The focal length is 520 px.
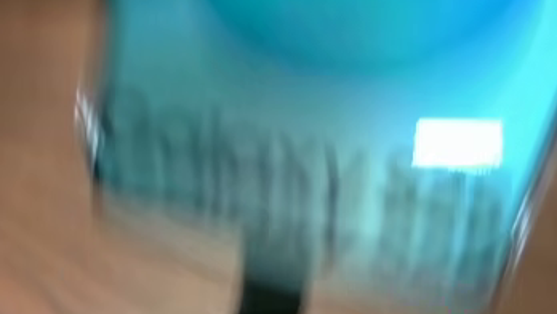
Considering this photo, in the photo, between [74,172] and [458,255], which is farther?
[74,172]

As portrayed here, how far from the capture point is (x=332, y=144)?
77 mm

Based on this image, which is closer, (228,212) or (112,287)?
(228,212)

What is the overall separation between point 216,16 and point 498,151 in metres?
0.044

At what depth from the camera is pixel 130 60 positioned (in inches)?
3.08

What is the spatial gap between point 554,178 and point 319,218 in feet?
0.907

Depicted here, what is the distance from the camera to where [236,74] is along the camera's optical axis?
0.249ft

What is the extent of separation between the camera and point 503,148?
0.073m

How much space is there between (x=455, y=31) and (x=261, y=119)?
0.029 m

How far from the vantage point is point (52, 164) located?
0.503 metres

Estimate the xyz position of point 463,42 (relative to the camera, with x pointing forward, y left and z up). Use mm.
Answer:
(71, -25, 16)

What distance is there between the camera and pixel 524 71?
0.070m

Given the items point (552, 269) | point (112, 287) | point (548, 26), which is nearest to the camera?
point (548, 26)

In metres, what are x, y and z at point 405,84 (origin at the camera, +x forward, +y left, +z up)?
(0.073, -0.018, 0.010)

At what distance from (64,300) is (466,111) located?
1.486 ft

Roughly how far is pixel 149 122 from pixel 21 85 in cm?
54.9

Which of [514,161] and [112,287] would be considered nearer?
[514,161]

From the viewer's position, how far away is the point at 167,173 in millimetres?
81

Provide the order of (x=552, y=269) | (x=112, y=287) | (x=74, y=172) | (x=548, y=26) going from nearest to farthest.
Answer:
(x=548, y=26)
(x=552, y=269)
(x=112, y=287)
(x=74, y=172)

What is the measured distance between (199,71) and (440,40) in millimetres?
34

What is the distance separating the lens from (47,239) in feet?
1.568

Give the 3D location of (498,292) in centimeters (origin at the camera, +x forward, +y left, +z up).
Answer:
(30.4, -12.8, -7.9)

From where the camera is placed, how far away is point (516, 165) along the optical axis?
73 millimetres
